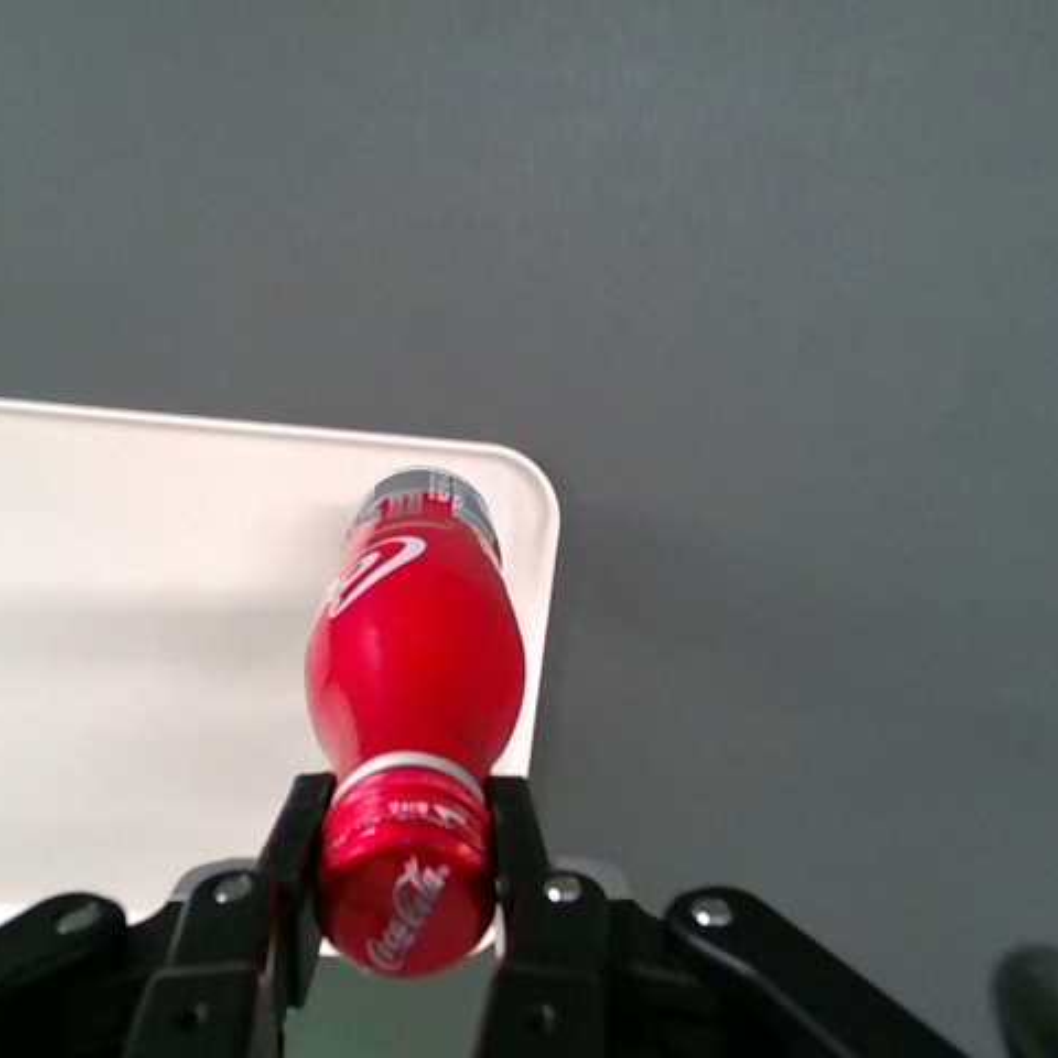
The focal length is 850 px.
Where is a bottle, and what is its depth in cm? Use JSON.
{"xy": [413, 671], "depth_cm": 17.9}
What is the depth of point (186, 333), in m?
0.376
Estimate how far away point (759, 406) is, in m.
0.399
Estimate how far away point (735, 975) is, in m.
0.091
